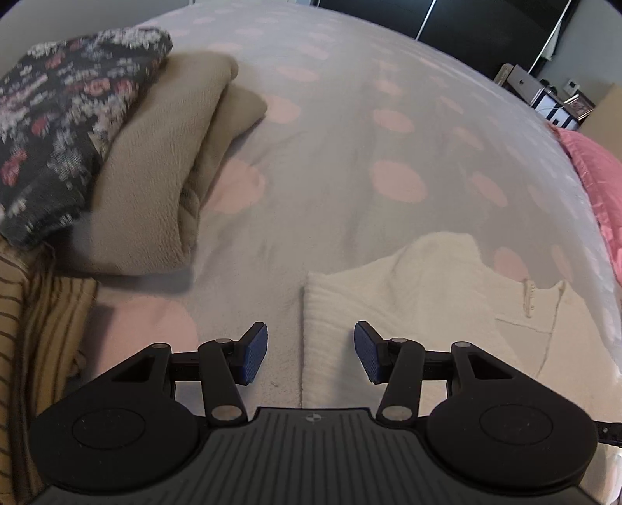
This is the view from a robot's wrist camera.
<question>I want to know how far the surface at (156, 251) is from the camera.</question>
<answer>around 6.2 inches</answer>
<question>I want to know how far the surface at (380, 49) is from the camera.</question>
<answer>around 25.6 inches</answer>
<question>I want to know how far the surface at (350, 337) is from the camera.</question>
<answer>around 7.9 inches</answer>
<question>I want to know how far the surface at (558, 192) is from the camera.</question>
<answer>around 19.9 inches</answer>
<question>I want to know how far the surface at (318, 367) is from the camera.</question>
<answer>around 7.3 inches</answer>
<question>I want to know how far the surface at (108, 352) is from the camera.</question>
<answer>around 6.0 inches</answer>
